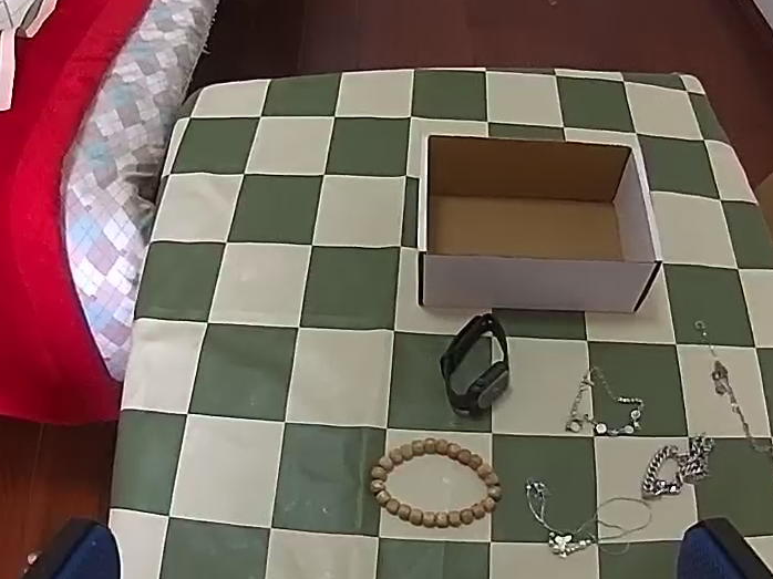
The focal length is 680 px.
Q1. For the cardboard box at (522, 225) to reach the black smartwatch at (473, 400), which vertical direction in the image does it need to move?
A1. down

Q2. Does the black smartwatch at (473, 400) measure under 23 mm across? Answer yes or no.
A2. no

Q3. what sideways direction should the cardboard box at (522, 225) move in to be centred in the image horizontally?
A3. left

